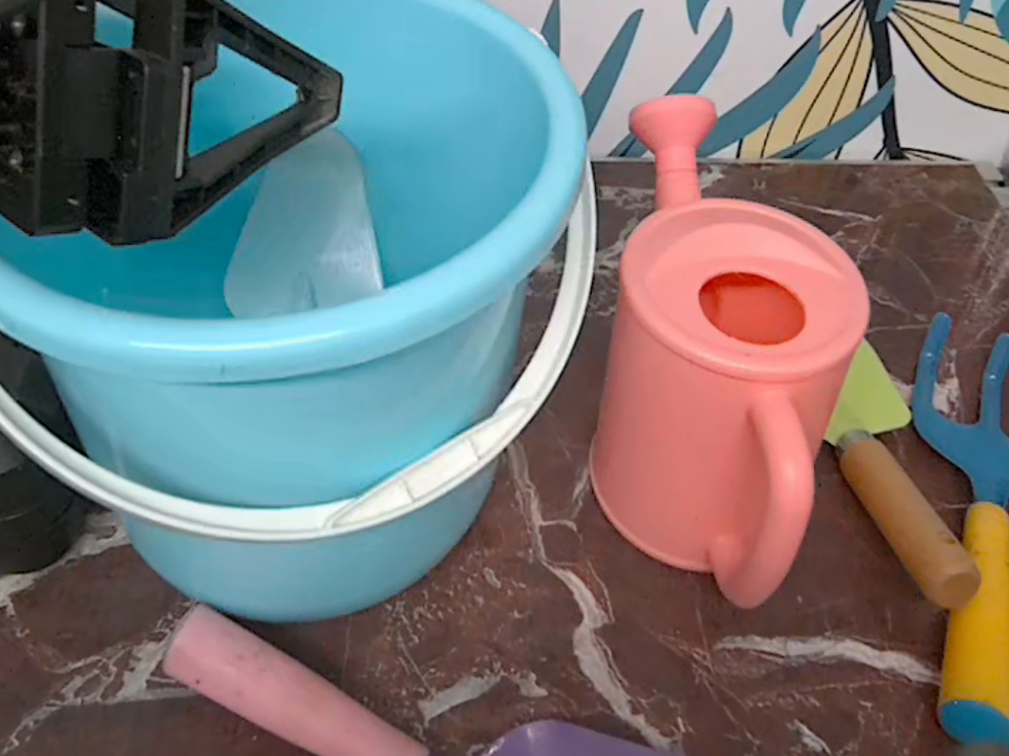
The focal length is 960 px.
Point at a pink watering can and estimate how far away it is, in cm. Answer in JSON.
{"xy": [757, 387], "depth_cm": 34.5}
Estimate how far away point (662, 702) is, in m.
0.38
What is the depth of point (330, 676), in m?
0.38
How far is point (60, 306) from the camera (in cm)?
25.9
